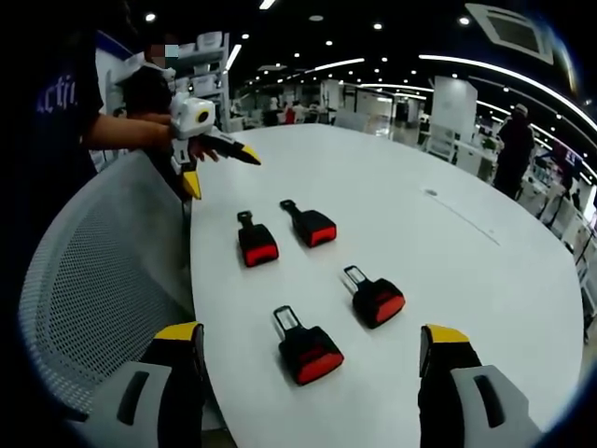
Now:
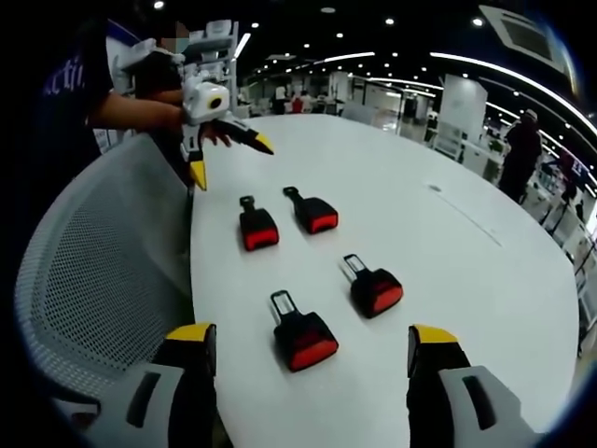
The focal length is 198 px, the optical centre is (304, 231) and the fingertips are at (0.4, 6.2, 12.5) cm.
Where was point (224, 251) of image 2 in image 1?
[224, 267]
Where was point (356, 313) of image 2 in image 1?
[359, 324]
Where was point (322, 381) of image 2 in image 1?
[328, 392]
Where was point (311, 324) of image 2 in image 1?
[315, 338]
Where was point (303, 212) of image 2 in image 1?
[302, 225]
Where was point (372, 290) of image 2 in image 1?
[374, 301]
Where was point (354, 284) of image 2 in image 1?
[356, 295]
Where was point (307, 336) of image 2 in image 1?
[312, 350]
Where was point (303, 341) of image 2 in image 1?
[308, 355]
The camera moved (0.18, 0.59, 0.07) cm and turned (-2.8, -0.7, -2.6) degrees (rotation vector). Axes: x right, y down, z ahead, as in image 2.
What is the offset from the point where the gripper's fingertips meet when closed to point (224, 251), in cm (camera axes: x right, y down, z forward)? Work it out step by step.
In image 1: (224, 267)
Lens distortion: small
Without the rotation = (224, 267) rotated by (2.8, 0.7, 2.6) degrees = (226, 253)
Disparity in x = 226 - 224 = 2 px, too small to triangulate
Depth by eye ≈ 27.5 cm
Right of the camera ≈ -11.8 cm
Down from the camera ≈ 3.0 cm
From the fingertips = (right, down, depth) - fingertips = (-11.8, 3.0, 27.5) - (0.4, 6.2, 12.5) = (-12.2, -3.2, 15.0) cm
If I closed now, would that point be between the fingertips? no
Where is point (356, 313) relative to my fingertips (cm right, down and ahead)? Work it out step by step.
In image 1: (359, 324)
Lens distortion: too large to triangulate
Depth by eye ≈ 20.8 cm
Right of the camera ≈ 6.0 cm
Down from the camera ≈ 9.4 cm
From the fingertips = (right, down, depth) - fingertips = (6.0, 9.4, 20.8) - (0.4, 6.2, 12.5) = (5.6, 3.2, 8.3) cm
If I closed now, would that point be between the fingertips? no
